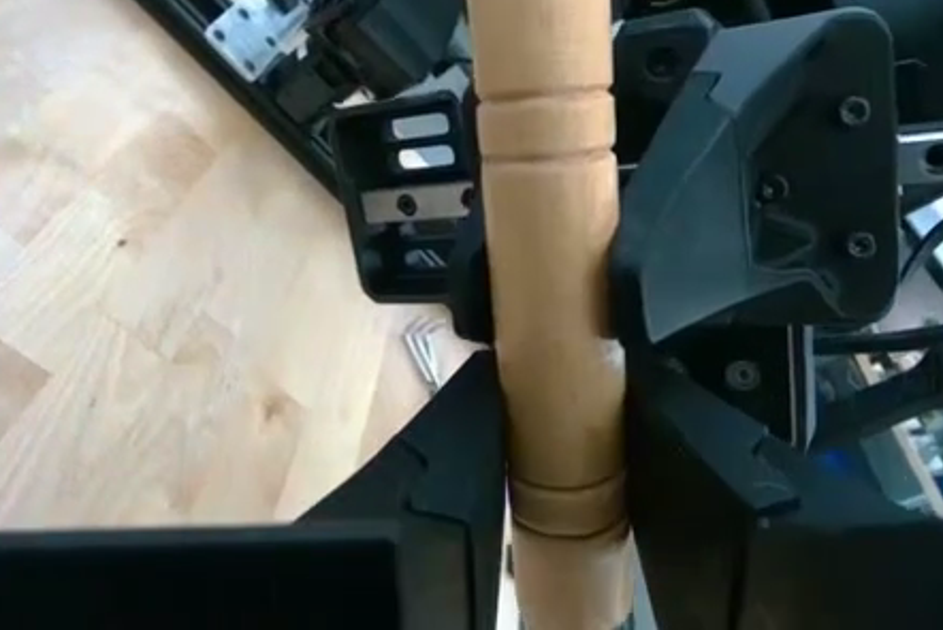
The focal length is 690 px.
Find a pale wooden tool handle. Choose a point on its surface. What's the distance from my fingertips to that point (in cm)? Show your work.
Where the fingertips would meet: pixel (549, 373), depth ~ 11.0 cm
Pale wooden tool handle: pixel (538, 3), depth ~ 7.8 cm
Ahead = object depth - fingertip depth = 7.8 - 11.0 = -3.2 cm
Right of the fingertips ~ -0.4 cm
Down from the fingertips ~ -4.7 cm
Straight-line distance = sqrt(ahead**2 + right**2 + down**2) = sqrt((-3.2)**2 + (-0.4)**2 + (-4.7)**2) = 5.7 cm
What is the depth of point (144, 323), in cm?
37.7
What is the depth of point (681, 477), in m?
0.073
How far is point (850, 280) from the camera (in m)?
0.132
